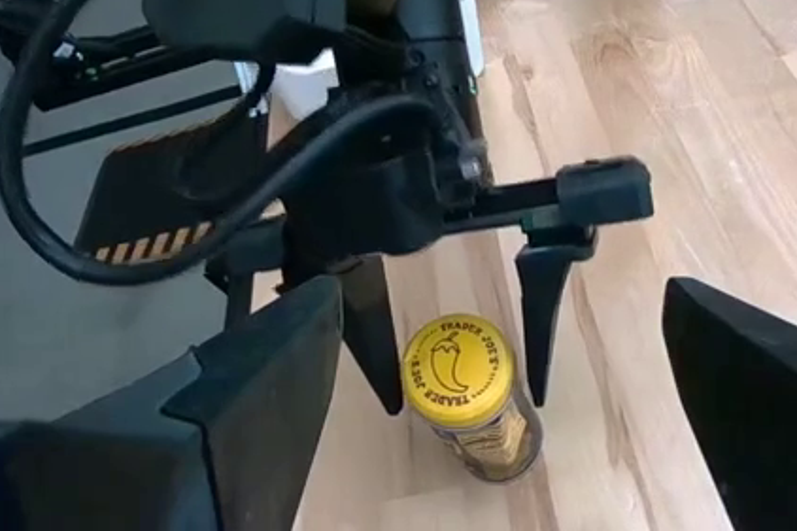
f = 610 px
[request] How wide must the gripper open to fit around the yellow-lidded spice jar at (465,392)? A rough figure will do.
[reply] Roughly 4 centimeters.
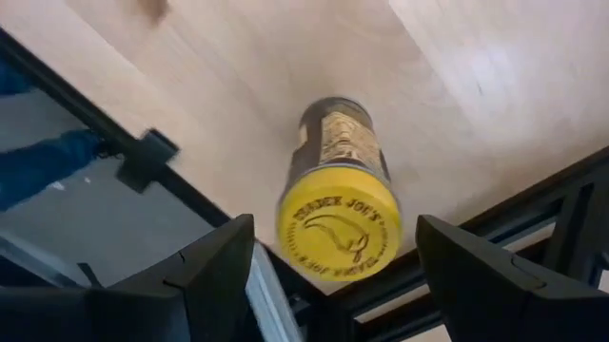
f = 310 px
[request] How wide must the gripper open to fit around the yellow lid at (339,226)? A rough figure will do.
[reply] Roughly 5 centimeters.
